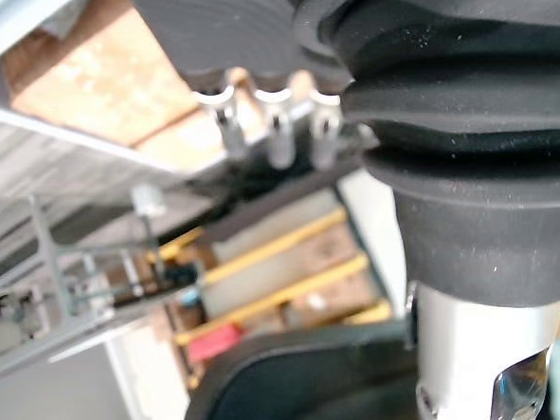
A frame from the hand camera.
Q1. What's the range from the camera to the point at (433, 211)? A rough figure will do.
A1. 7 cm.

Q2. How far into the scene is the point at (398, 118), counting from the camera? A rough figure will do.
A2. 6 cm.

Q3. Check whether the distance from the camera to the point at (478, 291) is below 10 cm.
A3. Yes.

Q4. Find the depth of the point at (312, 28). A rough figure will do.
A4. 7 cm.

